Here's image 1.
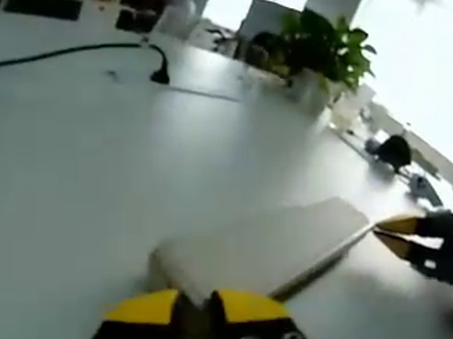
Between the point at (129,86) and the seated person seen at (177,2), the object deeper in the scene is the seated person seen at (177,2).
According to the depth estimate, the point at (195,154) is twelve inches from the camera.
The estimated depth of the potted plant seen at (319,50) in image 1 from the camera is thirty-six inches.
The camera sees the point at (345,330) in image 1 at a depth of seven inches.
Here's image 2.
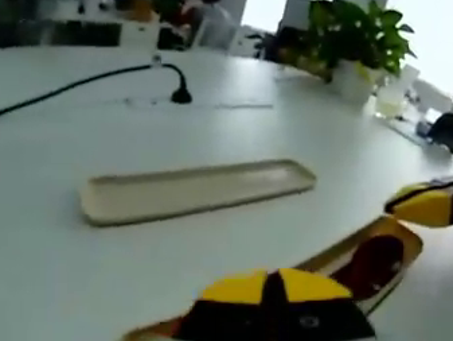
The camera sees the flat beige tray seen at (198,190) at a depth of ten inches.
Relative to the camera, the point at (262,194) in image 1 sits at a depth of twelve inches.
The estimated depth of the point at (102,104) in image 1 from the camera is thirteen inches.
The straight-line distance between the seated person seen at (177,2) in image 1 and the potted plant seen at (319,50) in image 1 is eighty-one inches.
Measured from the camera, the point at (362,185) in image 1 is nineteen inches away.
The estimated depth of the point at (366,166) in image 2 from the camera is fifteen inches.
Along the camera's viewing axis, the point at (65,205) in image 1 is seven inches out.
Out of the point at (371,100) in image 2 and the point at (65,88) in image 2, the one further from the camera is the point at (371,100) in image 2.
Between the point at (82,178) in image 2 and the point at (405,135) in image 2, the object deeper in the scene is the point at (405,135) in image 2.
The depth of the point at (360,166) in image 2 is fifteen inches.
